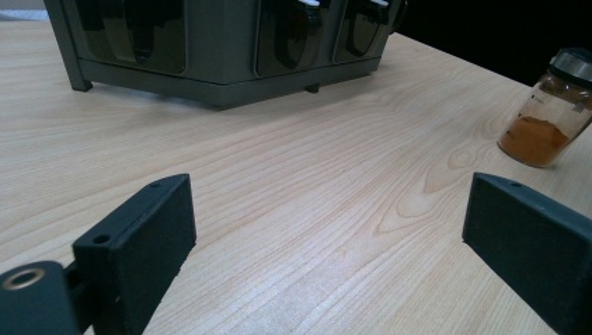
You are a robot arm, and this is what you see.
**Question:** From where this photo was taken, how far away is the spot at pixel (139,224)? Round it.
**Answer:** 0.07 m

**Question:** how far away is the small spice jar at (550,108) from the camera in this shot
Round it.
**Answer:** 0.30 m

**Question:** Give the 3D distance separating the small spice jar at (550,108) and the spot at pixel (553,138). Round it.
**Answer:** 0.03 m

